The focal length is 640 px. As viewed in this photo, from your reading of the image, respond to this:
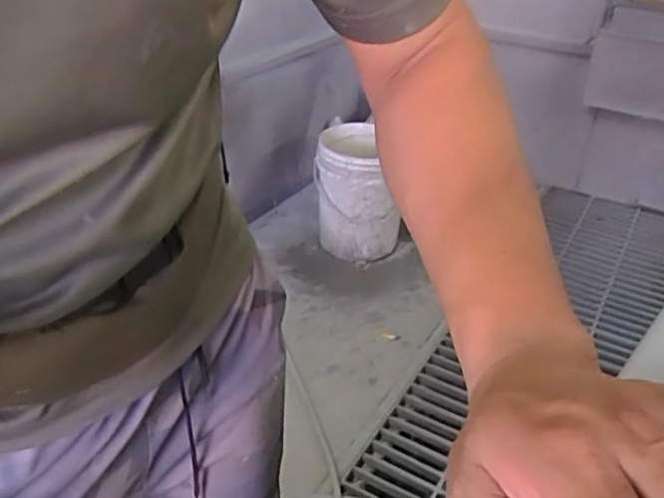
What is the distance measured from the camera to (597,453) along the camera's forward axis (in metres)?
0.188

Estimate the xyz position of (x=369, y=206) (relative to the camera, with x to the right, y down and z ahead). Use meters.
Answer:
(0.106, -0.120, 1.807)

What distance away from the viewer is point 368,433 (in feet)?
4.655

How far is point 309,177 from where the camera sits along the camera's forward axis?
7.107 ft

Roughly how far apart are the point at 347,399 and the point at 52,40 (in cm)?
134.8

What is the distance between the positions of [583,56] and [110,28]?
188.5cm

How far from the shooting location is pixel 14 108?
24.6 cm

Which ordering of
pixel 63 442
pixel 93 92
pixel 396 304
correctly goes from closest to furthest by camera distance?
pixel 93 92, pixel 63 442, pixel 396 304

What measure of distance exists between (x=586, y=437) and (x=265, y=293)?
401 mm

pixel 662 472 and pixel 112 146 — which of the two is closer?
pixel 662 472

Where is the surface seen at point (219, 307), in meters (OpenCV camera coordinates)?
(-0.093, 0.048, 0.528)

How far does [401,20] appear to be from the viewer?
0.343 m

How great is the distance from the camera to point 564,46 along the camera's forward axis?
190.7 centimetres

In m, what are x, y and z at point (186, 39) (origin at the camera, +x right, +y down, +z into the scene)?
(-0.063, -0.091, 0.277)

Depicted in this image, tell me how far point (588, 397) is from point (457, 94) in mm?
196

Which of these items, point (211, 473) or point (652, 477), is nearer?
point (652, 477)

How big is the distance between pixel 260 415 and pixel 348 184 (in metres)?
1.246

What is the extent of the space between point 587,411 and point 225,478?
45.0 cm

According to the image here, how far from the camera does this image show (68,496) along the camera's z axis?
1.473 ft

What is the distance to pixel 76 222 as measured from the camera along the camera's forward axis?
325 mm

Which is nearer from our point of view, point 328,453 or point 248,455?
point 248,455

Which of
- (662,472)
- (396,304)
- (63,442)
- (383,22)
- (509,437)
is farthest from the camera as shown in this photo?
(396,304)

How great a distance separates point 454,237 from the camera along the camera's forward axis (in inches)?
12.36
